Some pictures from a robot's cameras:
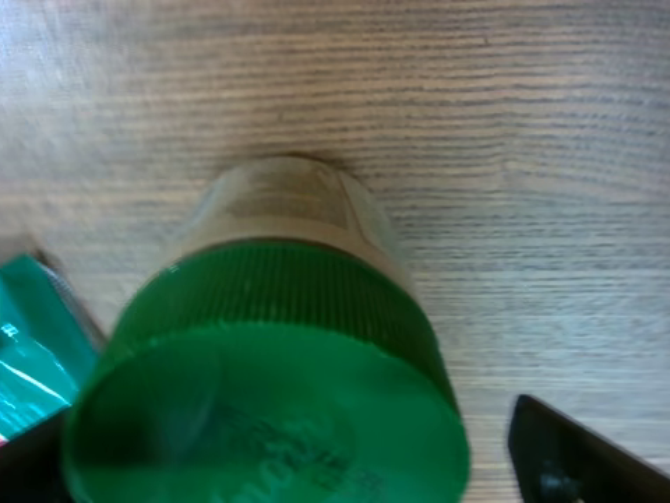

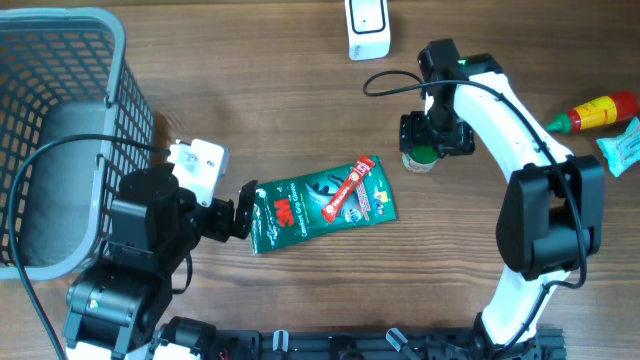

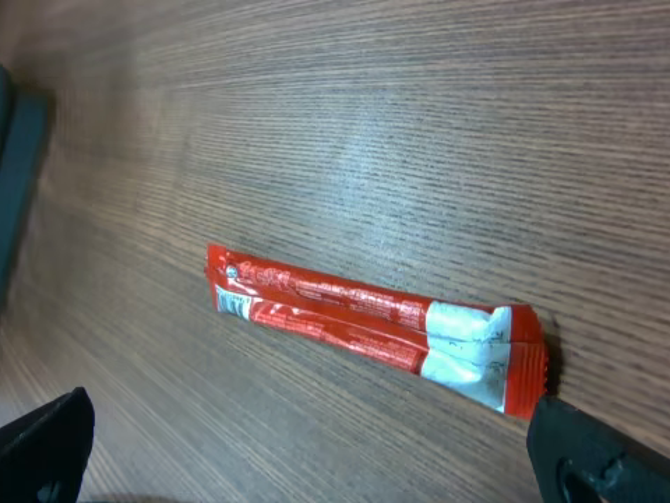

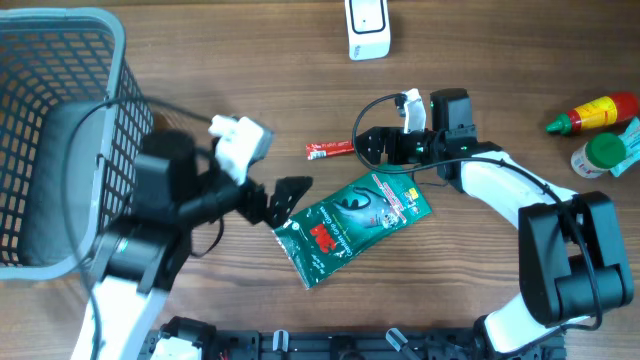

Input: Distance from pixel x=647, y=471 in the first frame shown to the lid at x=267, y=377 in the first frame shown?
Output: About 5.5 cm
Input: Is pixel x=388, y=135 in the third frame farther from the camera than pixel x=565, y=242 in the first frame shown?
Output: Yes
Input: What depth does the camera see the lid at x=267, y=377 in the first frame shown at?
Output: About 6.2 cm
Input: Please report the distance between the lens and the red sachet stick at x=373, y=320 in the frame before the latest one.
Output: About 15.2 cm
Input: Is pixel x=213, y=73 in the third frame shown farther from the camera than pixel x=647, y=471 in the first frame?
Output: Yes
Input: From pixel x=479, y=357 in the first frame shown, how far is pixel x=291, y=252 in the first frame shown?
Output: About 12.3 cm
